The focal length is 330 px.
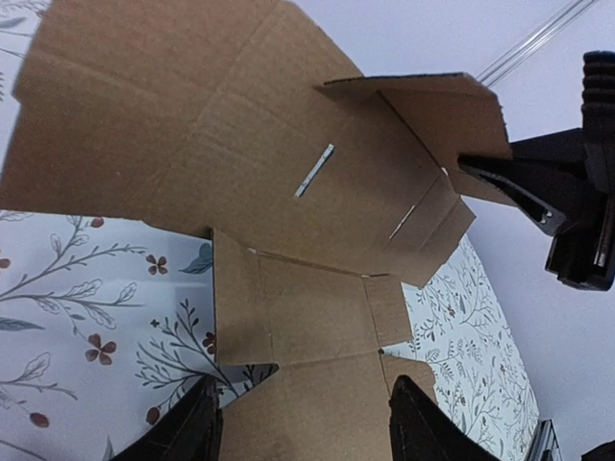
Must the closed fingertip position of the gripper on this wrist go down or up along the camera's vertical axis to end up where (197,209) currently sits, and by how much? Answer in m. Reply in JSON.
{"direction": "up", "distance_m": 0.059}

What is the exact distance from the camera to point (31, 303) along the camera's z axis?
10.3 cm

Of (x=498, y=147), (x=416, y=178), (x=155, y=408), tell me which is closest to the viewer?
(x=155, y=408)

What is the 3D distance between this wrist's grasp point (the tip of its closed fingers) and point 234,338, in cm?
4.4

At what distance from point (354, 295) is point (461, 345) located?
0.217m

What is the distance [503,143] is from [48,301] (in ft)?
0.723

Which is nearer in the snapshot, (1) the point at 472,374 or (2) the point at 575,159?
(2) the point at 575,159

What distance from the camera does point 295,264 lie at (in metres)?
0.185

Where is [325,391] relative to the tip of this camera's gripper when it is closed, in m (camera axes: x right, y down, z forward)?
(0.011, 0.041, 0.075)

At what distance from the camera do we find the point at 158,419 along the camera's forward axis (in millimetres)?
115

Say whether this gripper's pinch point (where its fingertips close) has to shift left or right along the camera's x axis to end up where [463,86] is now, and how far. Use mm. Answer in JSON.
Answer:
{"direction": "right", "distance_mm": 56}

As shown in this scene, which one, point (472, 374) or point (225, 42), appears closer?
point (225, 42)

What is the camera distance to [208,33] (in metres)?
0.085

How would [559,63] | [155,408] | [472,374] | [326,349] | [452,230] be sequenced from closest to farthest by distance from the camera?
[155,408], [326,349], [452,230], [472,374], [559,63]

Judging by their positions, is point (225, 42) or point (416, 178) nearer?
point (225, 42)

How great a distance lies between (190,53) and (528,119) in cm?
75.1

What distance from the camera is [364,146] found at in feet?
0.525

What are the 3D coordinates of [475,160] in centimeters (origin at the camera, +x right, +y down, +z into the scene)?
(9.7, -3.7, 16.7)

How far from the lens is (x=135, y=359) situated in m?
0.124

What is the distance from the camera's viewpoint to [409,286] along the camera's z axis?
326mm

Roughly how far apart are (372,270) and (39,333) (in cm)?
21.6

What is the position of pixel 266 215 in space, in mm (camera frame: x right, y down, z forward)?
(-18, -4, 151)

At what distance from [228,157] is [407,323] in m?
0.205

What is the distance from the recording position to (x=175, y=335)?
5.66 inches

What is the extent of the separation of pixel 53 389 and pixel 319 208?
0.151 m

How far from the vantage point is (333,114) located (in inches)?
5.40

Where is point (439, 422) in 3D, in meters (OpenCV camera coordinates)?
(0.033, 0.048, 0.065)
